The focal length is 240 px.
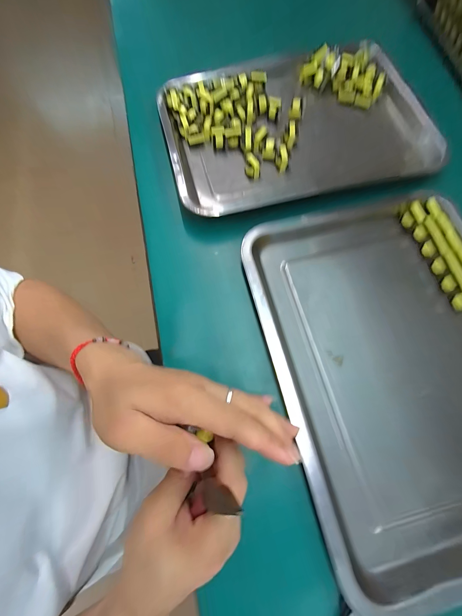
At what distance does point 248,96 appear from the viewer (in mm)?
370

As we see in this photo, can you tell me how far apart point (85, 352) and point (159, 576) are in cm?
17.2

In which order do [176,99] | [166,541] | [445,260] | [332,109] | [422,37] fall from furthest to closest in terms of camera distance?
[422,37] > [332,109] > [176,99] > [445,260] > [166,541]

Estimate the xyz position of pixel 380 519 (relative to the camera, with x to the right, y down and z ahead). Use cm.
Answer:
(14.5, 20.6, 23.0)

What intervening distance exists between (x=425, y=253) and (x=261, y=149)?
0.267 meters

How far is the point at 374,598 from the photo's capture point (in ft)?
0.650

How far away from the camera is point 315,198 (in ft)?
0.992

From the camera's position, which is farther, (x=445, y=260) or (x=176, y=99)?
(x=176, y=99)

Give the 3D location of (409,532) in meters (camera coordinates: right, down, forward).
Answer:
(0.171, 0.215, 0.225)

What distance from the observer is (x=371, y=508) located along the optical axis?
0.761 ft

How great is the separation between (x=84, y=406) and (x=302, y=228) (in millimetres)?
346

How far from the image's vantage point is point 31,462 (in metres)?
0.213

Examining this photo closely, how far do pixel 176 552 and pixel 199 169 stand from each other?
41.0cm

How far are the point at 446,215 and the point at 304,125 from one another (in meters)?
0.254

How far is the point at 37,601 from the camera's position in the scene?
0.201 meters

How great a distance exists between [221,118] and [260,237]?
222mm

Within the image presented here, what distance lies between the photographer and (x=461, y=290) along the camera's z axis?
0.277 m

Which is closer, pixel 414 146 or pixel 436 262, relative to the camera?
pixel 436 262

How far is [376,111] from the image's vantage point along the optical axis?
1.257 feet

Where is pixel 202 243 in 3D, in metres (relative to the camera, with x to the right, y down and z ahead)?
(-0.042, -0.093, 0.339)

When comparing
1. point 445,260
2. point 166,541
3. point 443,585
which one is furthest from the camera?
point 445,260

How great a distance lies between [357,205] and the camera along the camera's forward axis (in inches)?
12.25

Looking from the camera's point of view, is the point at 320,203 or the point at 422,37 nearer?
the point at 320,203
